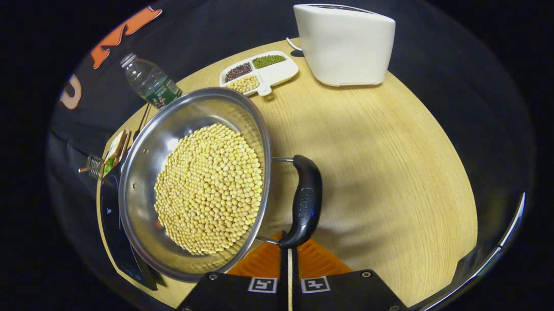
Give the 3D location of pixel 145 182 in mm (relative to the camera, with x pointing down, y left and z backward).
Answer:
(43, 230, -222)

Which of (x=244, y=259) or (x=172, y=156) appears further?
(x=172, y=156)

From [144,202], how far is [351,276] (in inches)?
11.98

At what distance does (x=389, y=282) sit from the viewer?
9.4cm

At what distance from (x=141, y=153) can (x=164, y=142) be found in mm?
49

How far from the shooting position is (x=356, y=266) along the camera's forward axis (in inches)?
4.67

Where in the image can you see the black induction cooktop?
[110, 219]

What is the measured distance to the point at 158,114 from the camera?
21.9cm

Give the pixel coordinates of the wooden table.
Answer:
[393,170]

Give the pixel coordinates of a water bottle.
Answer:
(153, 83)

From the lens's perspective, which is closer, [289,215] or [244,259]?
[244,259]

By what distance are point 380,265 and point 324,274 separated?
103mm

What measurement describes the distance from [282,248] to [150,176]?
26.1 cm

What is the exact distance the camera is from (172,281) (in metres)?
0.143

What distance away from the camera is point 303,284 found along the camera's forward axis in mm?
53

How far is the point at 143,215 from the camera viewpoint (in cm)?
19.4

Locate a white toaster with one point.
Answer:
(344, 45)

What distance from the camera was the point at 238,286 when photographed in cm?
5.2

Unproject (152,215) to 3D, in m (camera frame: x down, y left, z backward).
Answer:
(0.103, 0.206, -0.202)

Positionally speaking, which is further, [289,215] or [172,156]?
[172,156]

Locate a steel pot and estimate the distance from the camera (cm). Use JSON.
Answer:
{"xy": [163, 144], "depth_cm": 24.0}

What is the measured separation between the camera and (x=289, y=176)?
0.183 metres
